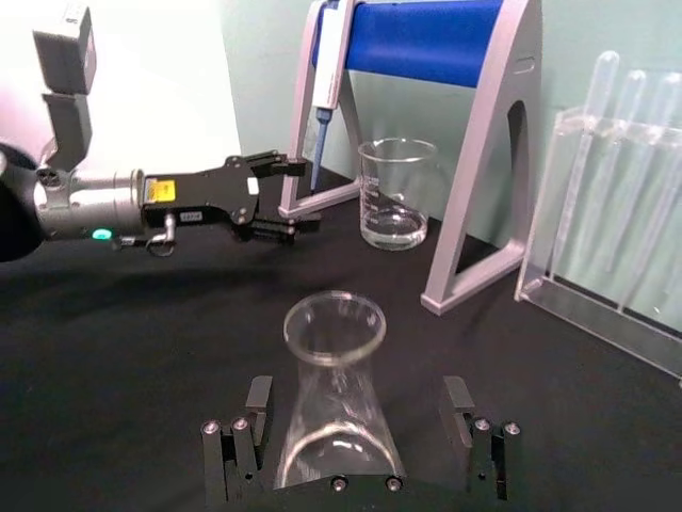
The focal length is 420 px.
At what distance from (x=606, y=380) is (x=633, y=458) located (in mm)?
69

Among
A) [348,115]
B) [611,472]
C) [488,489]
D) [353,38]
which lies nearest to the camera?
[488,489]

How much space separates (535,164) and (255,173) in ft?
0.908

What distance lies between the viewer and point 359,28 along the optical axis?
0.455 metres

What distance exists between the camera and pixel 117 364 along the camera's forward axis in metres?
0.367

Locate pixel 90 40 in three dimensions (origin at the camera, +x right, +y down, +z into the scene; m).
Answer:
(-0.154, -0.134, 0.258)

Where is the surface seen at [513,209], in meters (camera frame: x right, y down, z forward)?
(0.193, -0.051, 0.461)

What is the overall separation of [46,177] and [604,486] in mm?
440

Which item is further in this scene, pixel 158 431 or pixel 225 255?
pixel 225 255

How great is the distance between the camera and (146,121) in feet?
3.167

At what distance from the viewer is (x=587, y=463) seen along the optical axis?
27.7 centimetres

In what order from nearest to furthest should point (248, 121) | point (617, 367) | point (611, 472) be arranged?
1. point (611, 472)
2. point (617, 367)
3. point (248, 121)

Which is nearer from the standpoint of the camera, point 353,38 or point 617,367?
point 617,367

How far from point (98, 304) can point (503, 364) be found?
0.408 m

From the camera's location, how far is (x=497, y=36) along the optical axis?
0.328 m

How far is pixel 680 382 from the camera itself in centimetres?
33.1

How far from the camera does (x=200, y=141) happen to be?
106.0cm

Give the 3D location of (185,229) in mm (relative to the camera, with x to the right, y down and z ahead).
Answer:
(-213, -37, 584)

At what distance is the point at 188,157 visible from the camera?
3.478 feet

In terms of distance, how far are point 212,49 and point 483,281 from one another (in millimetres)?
862

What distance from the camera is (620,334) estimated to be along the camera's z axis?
1.236 feet

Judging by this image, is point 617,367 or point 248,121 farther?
point 248,121

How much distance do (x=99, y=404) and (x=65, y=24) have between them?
0.882 feet
